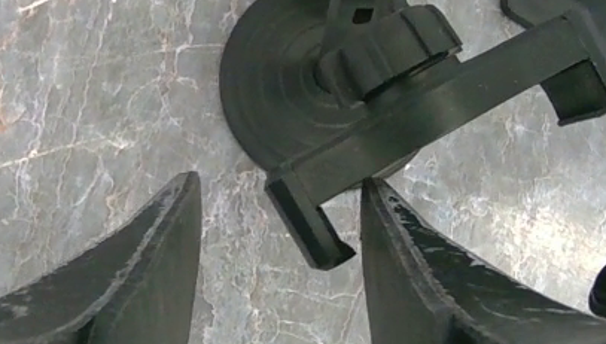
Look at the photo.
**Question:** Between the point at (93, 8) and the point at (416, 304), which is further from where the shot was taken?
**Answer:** The point at (93, 8), I'd say.

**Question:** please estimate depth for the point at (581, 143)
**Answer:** About 33.4 centimeters.

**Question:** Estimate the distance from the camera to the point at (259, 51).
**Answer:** It's roughly 32.3 centimeters from the lens.

